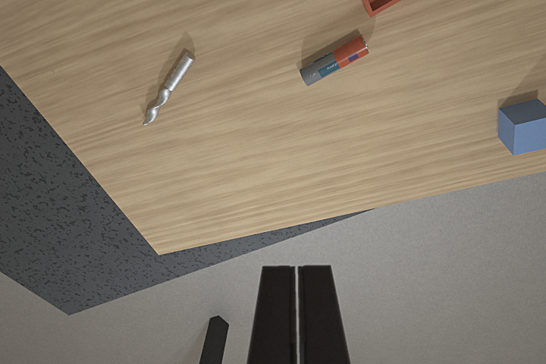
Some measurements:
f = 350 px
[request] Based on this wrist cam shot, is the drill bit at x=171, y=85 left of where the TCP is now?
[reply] Yes
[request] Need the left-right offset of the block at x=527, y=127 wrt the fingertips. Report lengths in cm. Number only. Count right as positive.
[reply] 22.7
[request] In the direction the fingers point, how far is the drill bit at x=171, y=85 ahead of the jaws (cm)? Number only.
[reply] 28.1
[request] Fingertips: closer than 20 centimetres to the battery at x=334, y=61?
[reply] No
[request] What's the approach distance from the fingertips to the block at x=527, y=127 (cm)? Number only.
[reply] 24.1
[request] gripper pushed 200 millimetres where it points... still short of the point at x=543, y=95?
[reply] Yes
